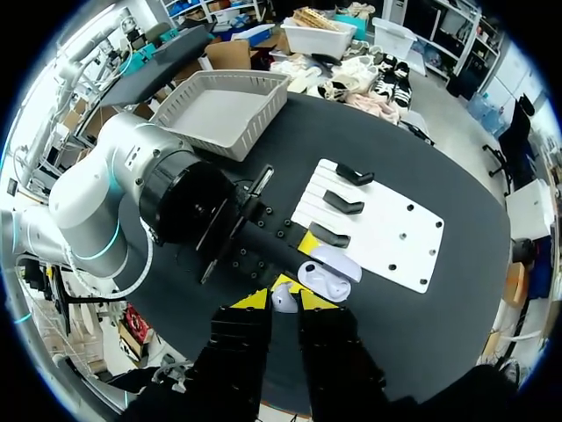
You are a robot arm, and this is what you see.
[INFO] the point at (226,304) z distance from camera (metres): 0.309
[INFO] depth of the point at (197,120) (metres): 0.432
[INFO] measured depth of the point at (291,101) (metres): 0.406
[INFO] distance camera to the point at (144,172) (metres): 0.142
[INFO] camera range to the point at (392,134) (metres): 0.353
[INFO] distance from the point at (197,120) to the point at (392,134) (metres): 0.520
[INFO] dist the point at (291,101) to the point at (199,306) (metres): 0.520
